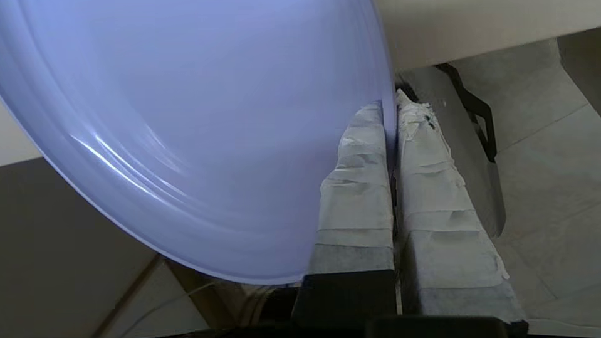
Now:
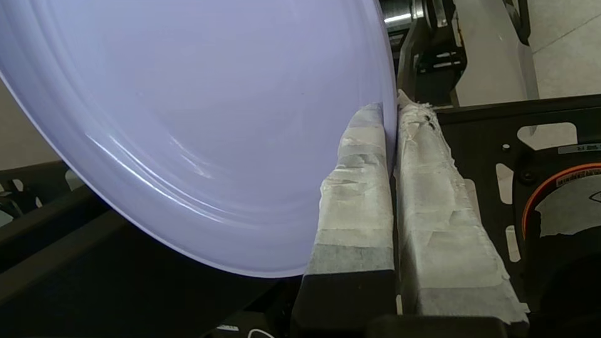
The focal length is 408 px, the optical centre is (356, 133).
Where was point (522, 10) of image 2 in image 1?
[489, 135]
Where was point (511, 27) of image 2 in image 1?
[482, 150]
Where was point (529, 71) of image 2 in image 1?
[494, 182]
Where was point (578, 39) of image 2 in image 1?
[528, 146]
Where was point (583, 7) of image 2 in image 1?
[532, 121]
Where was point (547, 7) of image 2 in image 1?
[502, 120]
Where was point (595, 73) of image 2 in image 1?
[542, 172]
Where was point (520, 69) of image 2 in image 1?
[488, 183]
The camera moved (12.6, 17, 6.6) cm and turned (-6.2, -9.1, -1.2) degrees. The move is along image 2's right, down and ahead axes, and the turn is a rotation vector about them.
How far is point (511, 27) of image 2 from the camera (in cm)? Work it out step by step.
Same point in image 1: (482, 150)
Lens distortion: small
Corrected for the turn = (482, 150) rotated by (6.2, 9.1, 1.2) degrees = (558, 109)
Disparity in y = 109 − 27 = 82 px
Pixels from centre = 109 − 133 = -24 px
Depth = (focal length × move down − pixels from centre × move ahead) ÷ disparity = (408 × 17 − (-24) × 6.6) ÷ 82 = (6936 − (-158.4)) ÷ 82 = 7094.4 ÷ 82 = 86.5 cm
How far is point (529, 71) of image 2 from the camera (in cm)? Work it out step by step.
Same point in image 1: (494, 182)
Lens distortion: small
Corrected for the turn = (494, 182) rotated by (6.2, 9.1, 1.2) degrees = (569, 143)
Disparity in y = 143 − 71 = 72 px
Pixels from centre = 143 − 133 = 10 px
Depth = (focal length × move down − pixels from centre × move ahead) ÷ disparity = (408 × 17 − 10 × 6.6) ÷ 72 = (6936 − 66) ÷ 72 = 6870 ÷ 72 = 95.4 cm
